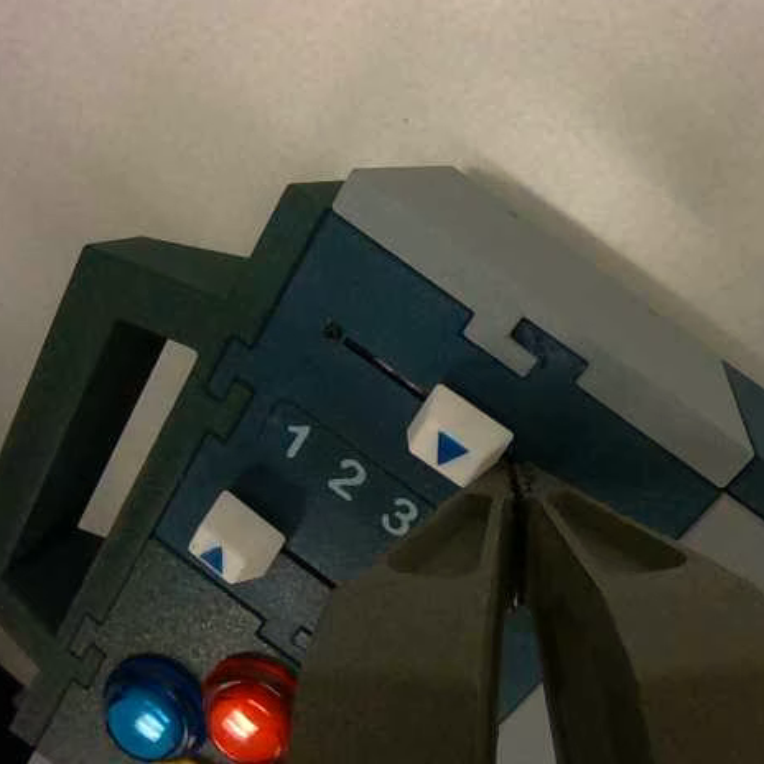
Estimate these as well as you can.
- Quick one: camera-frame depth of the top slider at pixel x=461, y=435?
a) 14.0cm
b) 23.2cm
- a
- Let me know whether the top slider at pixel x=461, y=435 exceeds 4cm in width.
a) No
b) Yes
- a
